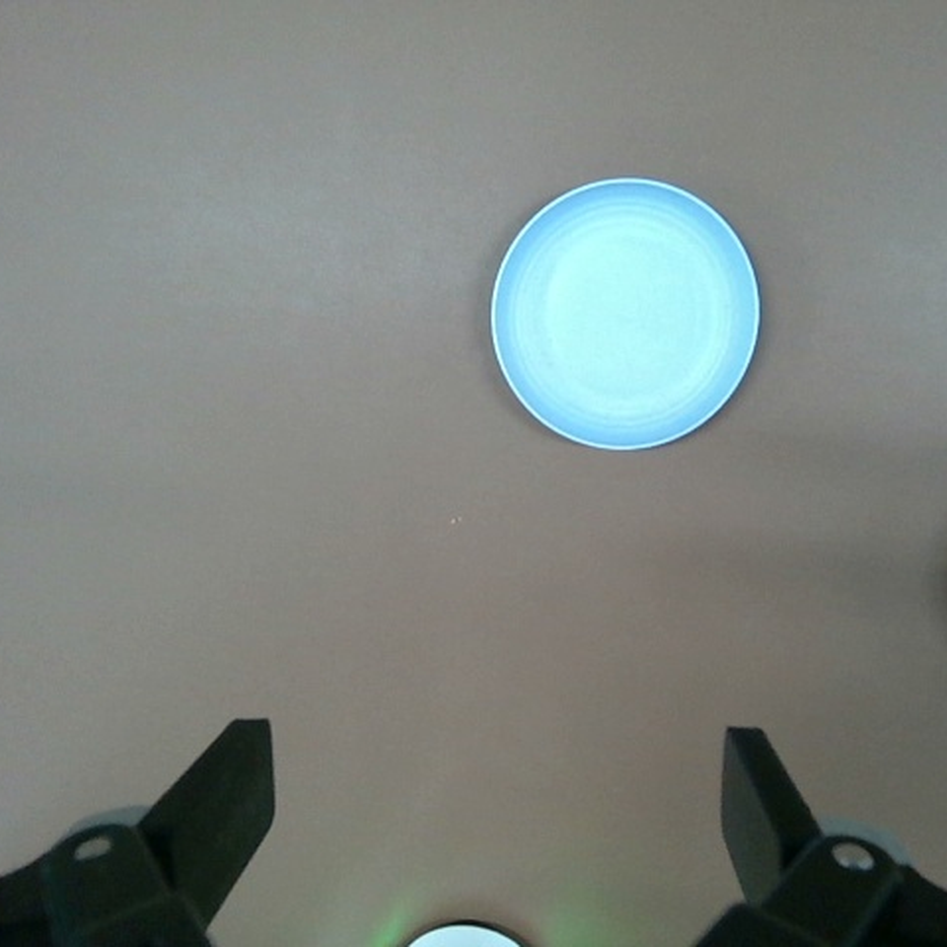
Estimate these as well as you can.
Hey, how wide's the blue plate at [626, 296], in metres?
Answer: That'd be about 0.198 m.
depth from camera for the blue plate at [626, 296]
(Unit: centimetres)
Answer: Estimated at 58.3 cm.
